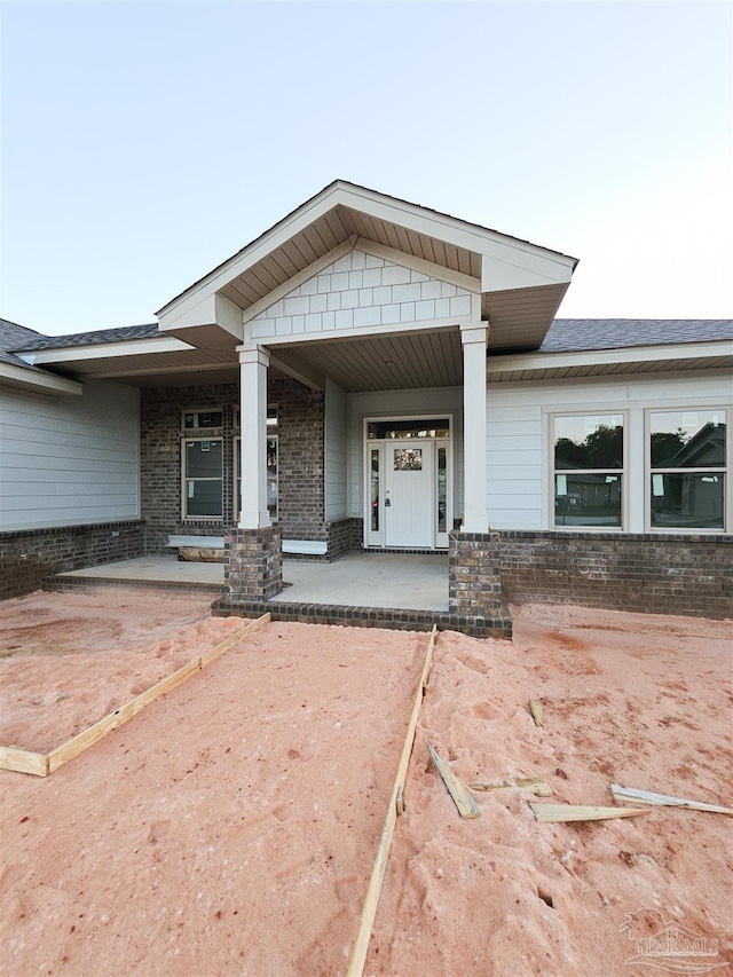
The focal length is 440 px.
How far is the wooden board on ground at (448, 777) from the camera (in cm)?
207.0
